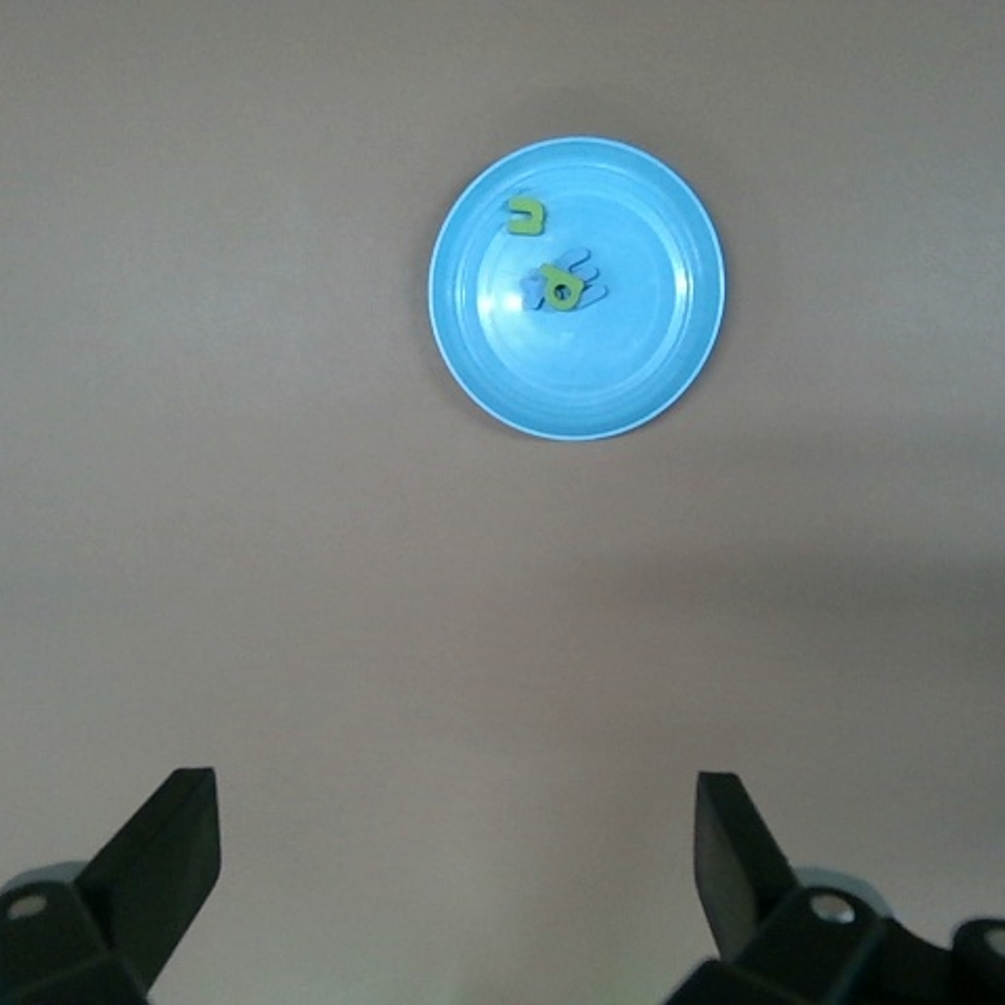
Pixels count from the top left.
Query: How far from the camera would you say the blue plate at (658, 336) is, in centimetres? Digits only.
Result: 56.3
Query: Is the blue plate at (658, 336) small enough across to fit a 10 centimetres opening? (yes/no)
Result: no
